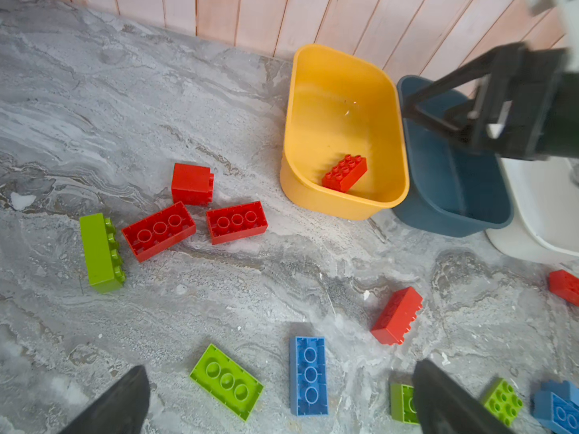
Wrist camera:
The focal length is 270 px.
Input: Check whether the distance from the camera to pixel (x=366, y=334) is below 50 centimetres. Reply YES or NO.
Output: YES
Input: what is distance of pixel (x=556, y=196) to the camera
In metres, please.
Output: 0.470 metres
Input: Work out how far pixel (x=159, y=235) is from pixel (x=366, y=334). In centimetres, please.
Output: 25.0 centimetres
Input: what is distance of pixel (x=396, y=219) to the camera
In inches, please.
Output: 15.5 inches
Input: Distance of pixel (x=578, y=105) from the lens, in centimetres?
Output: 18.3 centimetres
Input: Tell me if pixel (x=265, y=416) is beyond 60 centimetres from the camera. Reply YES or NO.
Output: NO
